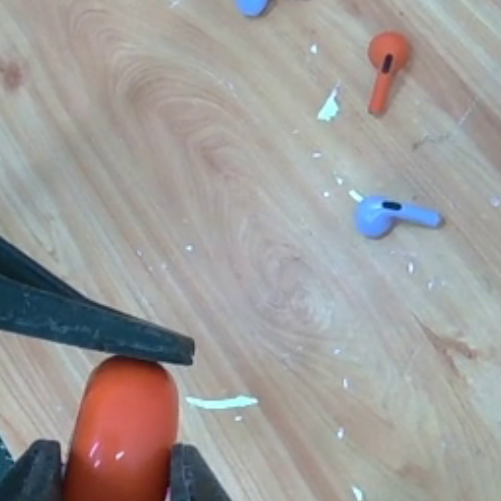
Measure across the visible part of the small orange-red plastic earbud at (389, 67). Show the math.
True size: about 2.6 cm
Edges: (389, 32), (389, 99)
Apparent size = 99 - 32 = 67 px
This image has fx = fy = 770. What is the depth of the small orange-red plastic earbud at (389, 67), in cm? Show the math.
Depth = focal length * true size / apparent size = 770 * 2.6 / 67 = 29.9 cm
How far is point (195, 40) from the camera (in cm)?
36.0
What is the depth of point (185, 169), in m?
0.36
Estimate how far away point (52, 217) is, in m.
0.39
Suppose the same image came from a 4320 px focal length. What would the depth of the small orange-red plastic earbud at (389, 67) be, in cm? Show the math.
Depth = focal length * true size / apparent size = 4320 * 2.6 / 67 = 167.6 cm
